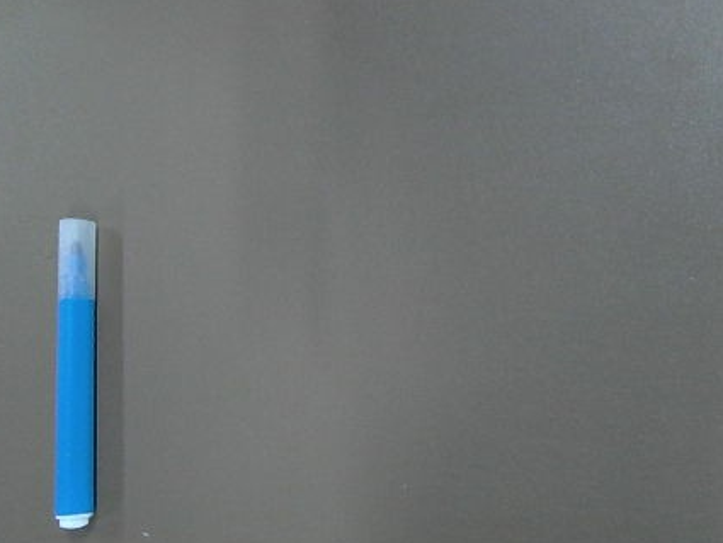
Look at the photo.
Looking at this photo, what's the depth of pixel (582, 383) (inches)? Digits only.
11.4

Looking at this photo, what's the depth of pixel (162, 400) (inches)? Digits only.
13.5

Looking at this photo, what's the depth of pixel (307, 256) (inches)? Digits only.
13.1

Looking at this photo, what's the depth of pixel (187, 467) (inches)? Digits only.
13.2

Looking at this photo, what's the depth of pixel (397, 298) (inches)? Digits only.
12.5

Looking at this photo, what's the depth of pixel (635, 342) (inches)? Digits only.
11.2

